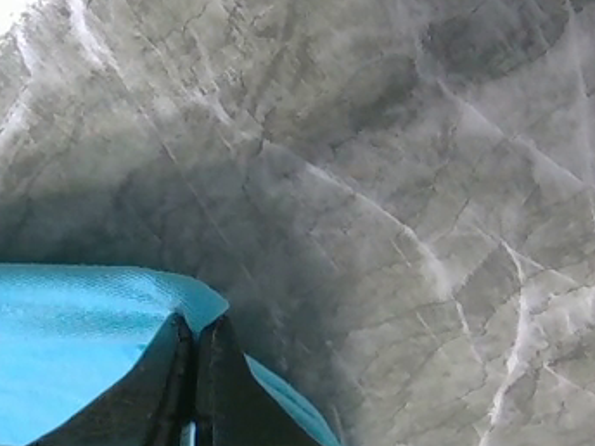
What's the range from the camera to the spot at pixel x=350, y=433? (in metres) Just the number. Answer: 0.221
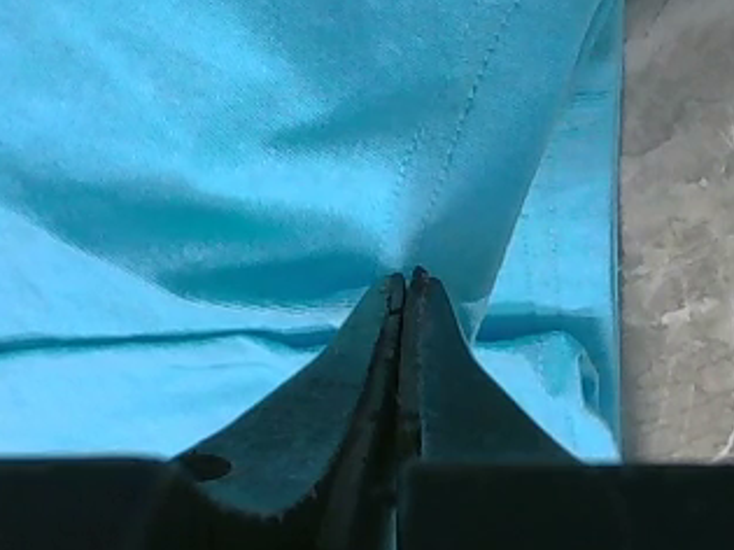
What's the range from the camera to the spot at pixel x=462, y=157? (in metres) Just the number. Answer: 0.172
